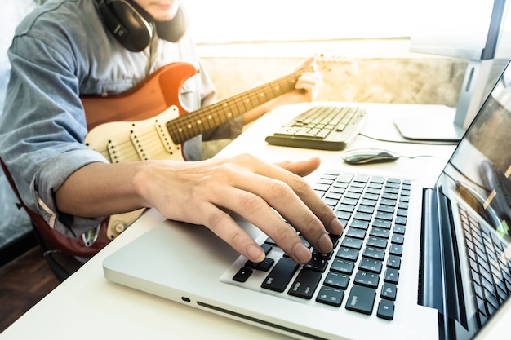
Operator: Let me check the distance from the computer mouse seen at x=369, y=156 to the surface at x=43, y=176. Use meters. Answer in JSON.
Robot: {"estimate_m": 0.563}
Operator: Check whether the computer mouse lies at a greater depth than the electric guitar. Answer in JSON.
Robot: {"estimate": false}
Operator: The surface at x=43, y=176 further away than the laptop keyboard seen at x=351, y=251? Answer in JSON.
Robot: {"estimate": true}
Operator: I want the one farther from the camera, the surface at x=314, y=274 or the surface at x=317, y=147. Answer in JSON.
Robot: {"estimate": "surface at x=317, y=147"}
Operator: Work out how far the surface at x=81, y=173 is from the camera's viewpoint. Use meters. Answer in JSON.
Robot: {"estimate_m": 0.608}
